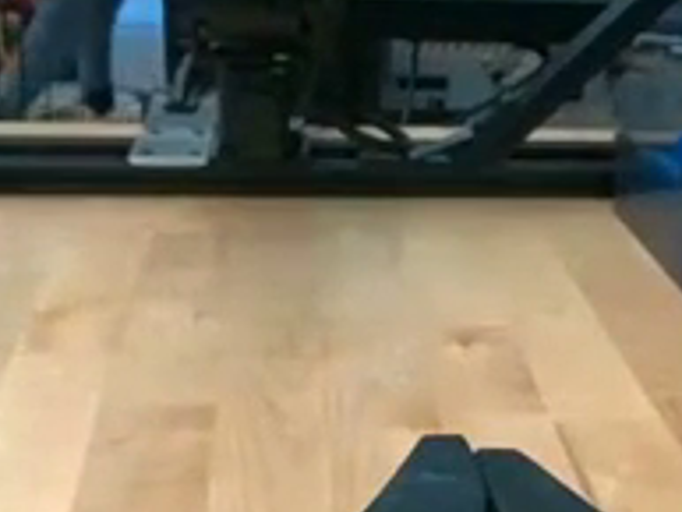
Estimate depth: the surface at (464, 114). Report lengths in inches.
33.5 inches.

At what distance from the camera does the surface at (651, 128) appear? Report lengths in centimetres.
72.5 centimetres.

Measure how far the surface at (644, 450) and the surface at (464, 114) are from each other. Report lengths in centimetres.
43.2 centimetres.

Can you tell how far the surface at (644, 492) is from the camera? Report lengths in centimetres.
43.1 centimetres.

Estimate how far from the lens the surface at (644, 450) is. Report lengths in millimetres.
460 millimetres.

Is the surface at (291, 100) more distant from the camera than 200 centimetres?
No.

